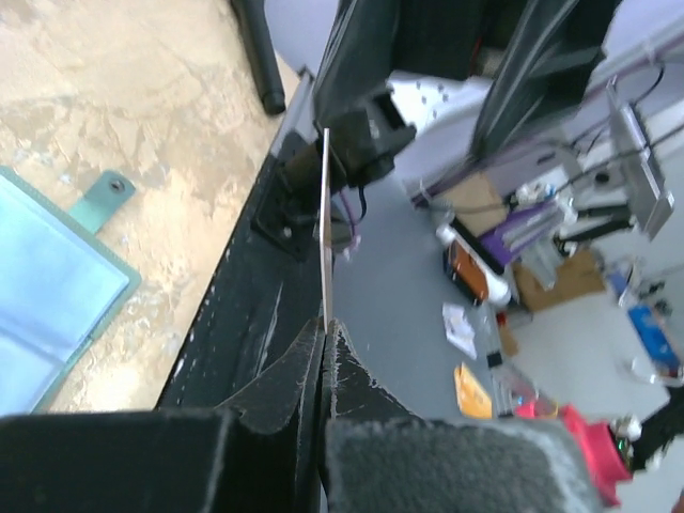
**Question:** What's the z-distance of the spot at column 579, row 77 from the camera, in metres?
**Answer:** 0.173 metres or so.

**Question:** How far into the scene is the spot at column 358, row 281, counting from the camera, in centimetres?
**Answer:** 50.3 centimetres from the camera.

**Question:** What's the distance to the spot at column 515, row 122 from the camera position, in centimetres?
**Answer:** Roughly 14.9 centimetres.

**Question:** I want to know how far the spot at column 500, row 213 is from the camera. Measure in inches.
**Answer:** About 34.8 inches.

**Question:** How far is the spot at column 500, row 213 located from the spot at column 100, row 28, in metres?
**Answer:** Best guess: 0.757 metres.

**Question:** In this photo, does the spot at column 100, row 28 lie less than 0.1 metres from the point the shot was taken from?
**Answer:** No

